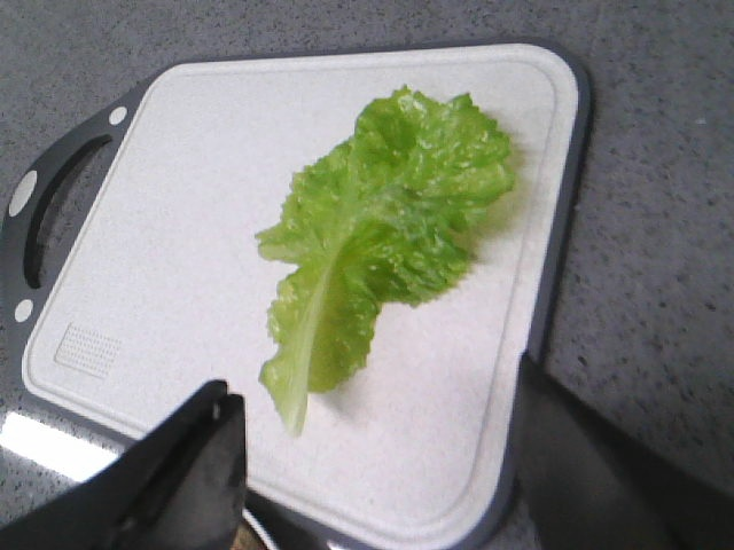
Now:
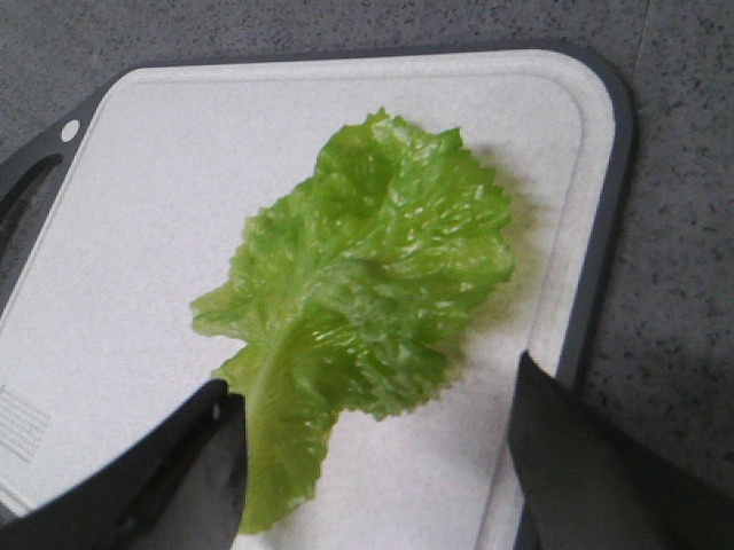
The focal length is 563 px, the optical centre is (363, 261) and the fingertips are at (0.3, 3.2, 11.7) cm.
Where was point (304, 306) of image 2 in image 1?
[355, 225]
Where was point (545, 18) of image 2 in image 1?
[523, 23]
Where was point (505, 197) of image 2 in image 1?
[505, 138]
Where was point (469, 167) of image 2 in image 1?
[478, 119]
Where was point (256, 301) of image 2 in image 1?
[310, 230]
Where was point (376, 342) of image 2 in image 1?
[417, 237]
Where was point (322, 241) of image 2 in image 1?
[363, 181]
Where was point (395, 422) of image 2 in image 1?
[426, 307]
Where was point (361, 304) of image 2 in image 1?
[405, 213]
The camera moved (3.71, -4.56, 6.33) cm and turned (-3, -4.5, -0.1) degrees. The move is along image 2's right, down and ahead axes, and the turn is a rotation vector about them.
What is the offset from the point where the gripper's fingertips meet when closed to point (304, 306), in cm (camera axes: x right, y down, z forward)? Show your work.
In image 1: (355, 225)
Lens distortion: small
Corrected for the turn = (355, 225) rotated by (3, 4.5, 0.1) degrees = (399, 195)
Parallax in y = 195 − 306 = -111 px
Pixels from centre = 195 − 261 = -66 px
Depth = (focal length × move down − pixels from centre × move ahead) / parallax = (563 × (-4.56) − (-66) × 6.33) / (-111) = (-2567.28 − (-417.78)) / (-111) = -2149.5 / (-111) = 19.4 cm
Right of the camera = (x − centre x) × depth / focal length = (304 − 363) × 19.4 / 563 = -2.0 cm
Down from the camera = (y − centre y) × depth / focal length = (306 − 261) × 19.4 / 563 = 1.6 cm
From the fingertips = (right, down, depth) − fingertips = (-2.0, 1.6, 19.4) − (0.3, 3.2, 11.7) = (-2.3, -1.6, 7.7) cm
Would closing now pinch that exact spot? no
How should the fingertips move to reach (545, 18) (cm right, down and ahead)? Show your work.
In image 1: (523, 23)
Lens distortion: small
Corrected for the turn = (523, 23) rotated by (3, 4.5, 0.1) degrees = (577, -19)
Parallax in y = -19 − 18 = -37 px
Pixels from centre = -19 − 261 = -280 px
Depth = (focal length × move down − pixels from centre × move ahead) / parallax = (563 × (-4.56) − (-280) × 6.33) / (-37) = (-2567.28 − (-1772.4)) / (-37) = -794.88 / (-37) = 21.5 cm
Right of the camera = (x − centre x) × depth / focal length = (545 − 363) × 21.5 / 563 = 7.0 cm
Down from the camera = (y − centre y) × depth / focal length = (18 − 261) × 21.5 / 563 = -9.3 cm
From the fingertips = (right, down, depth) − fingertips = (7.0, -9.3, 21.5) − (0.3, 3.2, 11.7) = (6.7, -12.5, 9.8) cm
Would closing now pinch that exact spot? no
